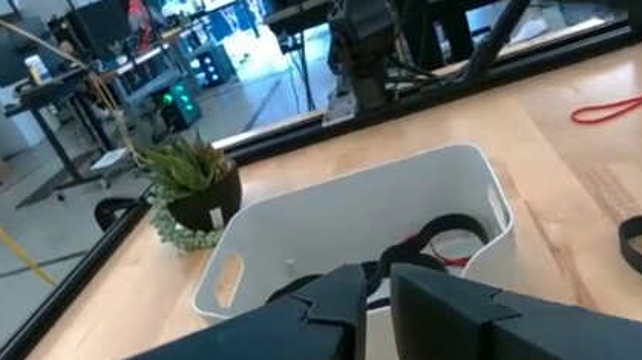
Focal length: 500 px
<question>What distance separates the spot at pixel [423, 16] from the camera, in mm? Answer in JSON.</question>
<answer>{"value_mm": 1137}</answer>
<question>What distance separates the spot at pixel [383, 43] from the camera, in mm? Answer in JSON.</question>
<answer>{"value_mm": 690}</answer>
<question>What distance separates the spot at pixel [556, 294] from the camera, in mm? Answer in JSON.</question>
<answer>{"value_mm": 307}</answer>
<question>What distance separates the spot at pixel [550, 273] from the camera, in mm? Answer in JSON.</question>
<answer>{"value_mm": 326}</answer>
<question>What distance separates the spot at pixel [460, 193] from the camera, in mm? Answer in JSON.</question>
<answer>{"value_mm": 372}</answer>
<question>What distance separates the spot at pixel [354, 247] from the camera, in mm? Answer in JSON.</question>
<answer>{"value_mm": 405}</answer>
